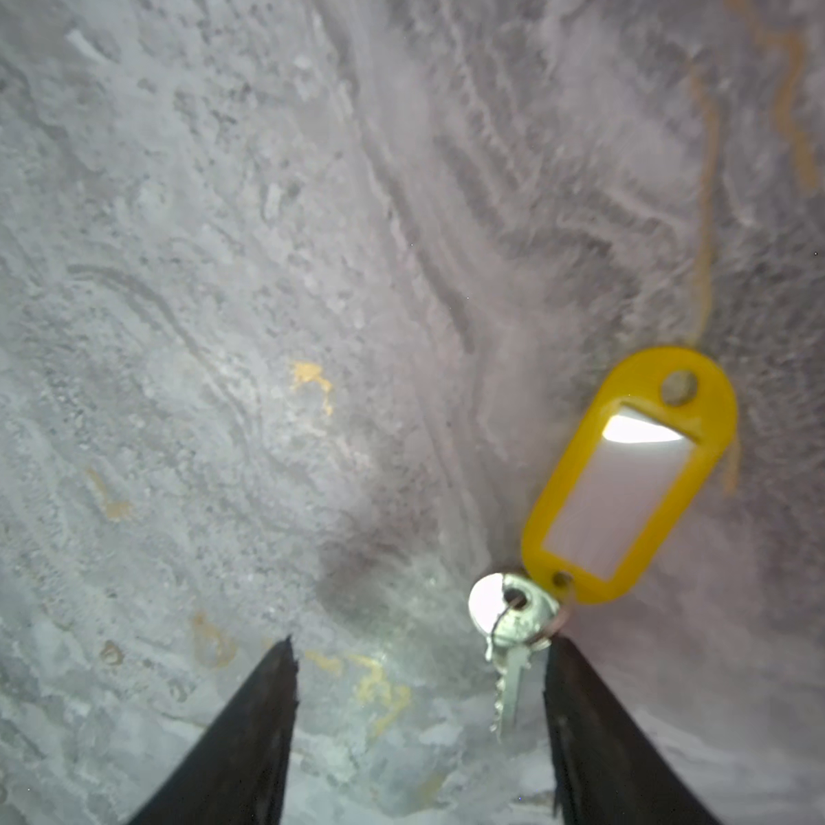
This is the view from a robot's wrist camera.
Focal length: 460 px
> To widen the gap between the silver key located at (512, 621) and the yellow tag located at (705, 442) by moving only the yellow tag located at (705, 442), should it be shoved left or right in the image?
Right
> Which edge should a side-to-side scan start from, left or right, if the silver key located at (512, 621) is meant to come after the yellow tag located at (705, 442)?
Right
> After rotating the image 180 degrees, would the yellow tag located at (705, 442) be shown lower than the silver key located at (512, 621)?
Yes
